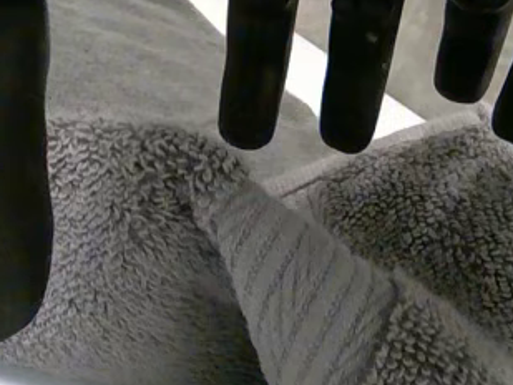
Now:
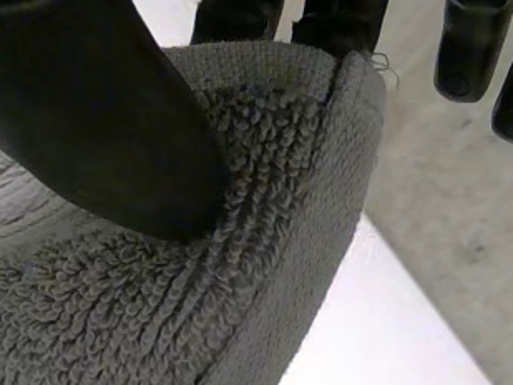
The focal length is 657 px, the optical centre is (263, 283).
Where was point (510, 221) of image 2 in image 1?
out of view
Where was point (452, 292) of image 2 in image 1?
out of view
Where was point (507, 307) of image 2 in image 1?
out of view
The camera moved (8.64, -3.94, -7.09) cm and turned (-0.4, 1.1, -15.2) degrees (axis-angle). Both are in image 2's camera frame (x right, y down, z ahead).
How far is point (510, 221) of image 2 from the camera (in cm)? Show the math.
Match in image 1: out of view, so can't triangulate
Depth by eye ≈ 66.7 cm
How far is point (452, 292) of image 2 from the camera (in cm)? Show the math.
Match in image 1: out of view, so can't triangulate
Depth by eye ≈ 70.7 cm
